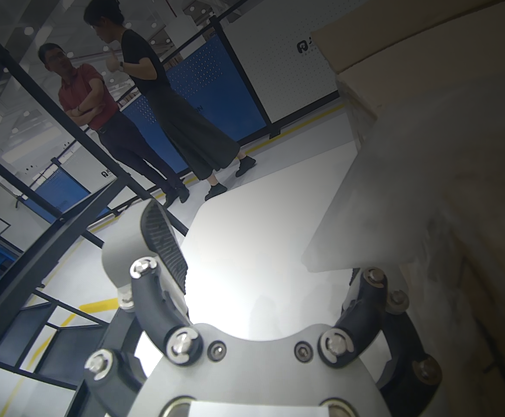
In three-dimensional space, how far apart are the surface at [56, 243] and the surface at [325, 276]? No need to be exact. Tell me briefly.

It comes to 46 cm.

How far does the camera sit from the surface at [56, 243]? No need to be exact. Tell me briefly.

Maybe 36 cm.

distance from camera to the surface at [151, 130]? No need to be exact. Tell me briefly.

The surface at [151, 130] sits about 249 cm away.

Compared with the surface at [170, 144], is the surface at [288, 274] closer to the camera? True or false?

True.

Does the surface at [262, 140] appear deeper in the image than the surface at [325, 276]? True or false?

True.

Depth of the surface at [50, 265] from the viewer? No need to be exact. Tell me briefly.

Close to 35 cm.

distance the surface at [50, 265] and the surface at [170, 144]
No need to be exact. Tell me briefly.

It comes to 252 cm.

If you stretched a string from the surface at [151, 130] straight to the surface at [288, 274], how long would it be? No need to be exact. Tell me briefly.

approx 278 cm

